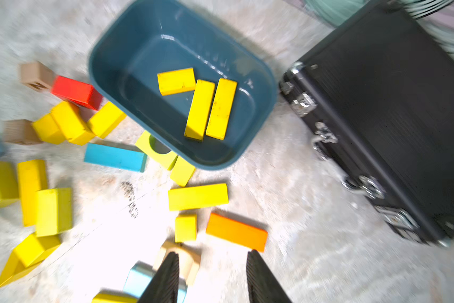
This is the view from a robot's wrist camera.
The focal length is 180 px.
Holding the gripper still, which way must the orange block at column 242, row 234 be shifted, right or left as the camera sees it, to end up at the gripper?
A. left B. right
A. left
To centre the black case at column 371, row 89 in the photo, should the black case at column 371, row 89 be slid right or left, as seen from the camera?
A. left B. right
A. left
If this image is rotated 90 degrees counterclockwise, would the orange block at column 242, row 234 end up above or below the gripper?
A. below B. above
B. above
